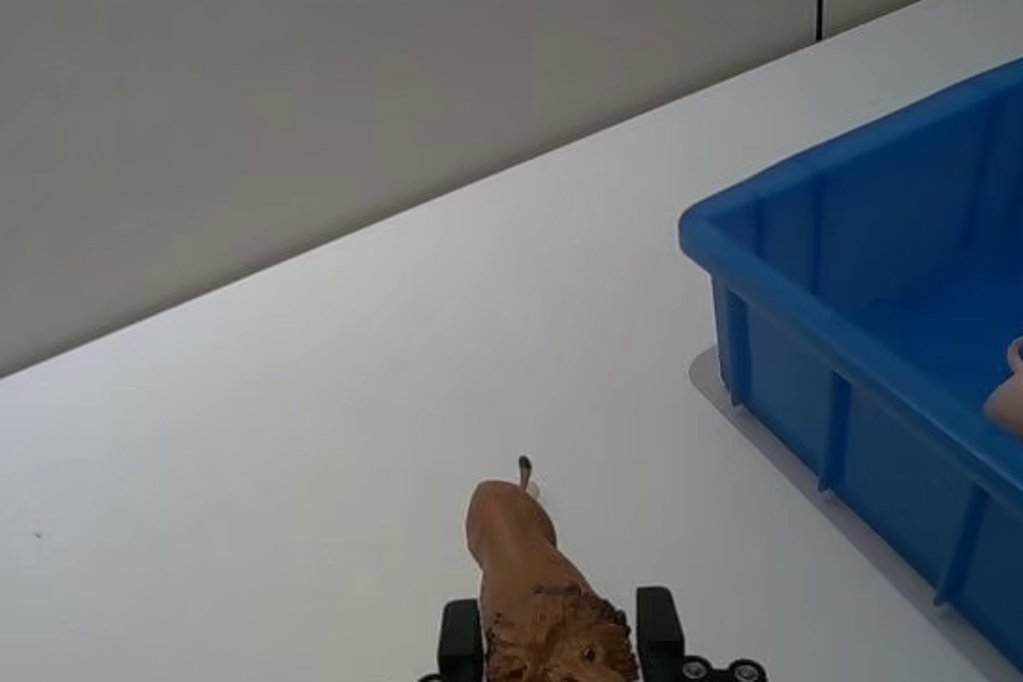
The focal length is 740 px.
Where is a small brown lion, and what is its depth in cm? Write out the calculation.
Position in the image: (559, 652)
Edge pixels: (485, 624), (611, 606)
Span in the image = sqrt((611 - 485)^2 + (624 - 606)^2) = 127 px
Physical span: about 2.8 cm
Distance from the camera = focal length * physical span / span in the image = 740 * 2.8 / 127 = 16.3 cm
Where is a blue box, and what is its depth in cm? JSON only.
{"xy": [881, 263], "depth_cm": 27.0}
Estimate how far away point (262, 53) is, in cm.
36.3
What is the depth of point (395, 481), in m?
0.27
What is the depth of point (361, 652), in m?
0.22
